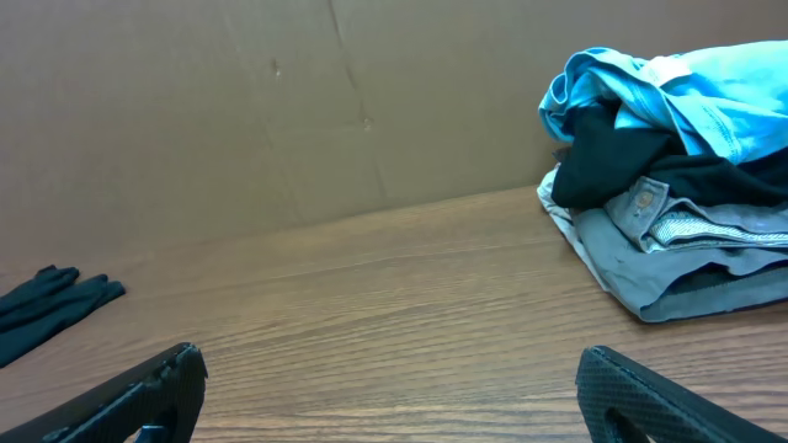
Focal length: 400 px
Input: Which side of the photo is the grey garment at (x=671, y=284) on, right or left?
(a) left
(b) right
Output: (b) right
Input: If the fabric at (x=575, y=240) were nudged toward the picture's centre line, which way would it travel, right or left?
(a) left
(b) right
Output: (a) left
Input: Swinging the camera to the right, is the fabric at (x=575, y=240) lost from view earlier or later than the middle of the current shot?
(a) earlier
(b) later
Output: (b) later
